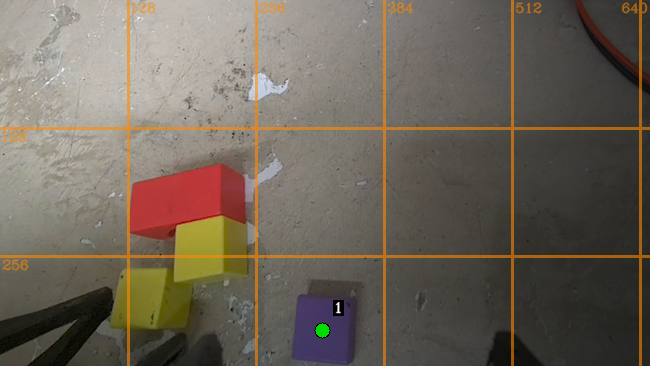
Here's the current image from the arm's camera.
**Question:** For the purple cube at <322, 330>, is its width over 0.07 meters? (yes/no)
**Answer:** No.

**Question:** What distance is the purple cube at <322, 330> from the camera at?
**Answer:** Roughly 0.203 meters.

